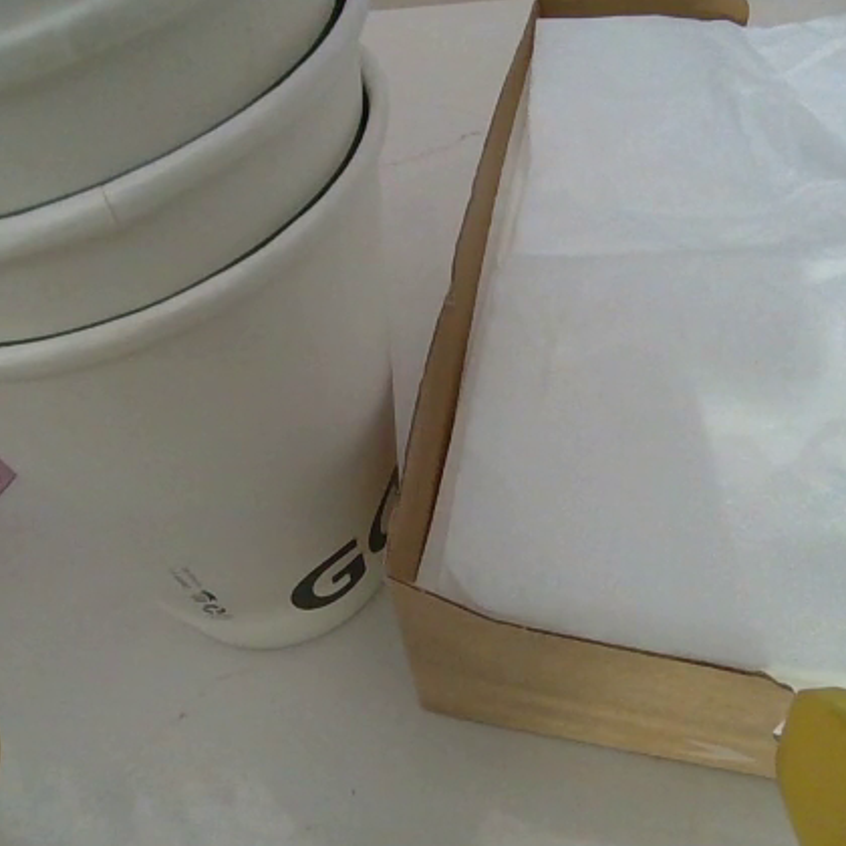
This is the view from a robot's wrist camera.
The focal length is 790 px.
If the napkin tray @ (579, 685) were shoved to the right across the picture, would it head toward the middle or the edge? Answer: the edge
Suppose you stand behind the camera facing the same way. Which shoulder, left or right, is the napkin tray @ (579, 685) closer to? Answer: right
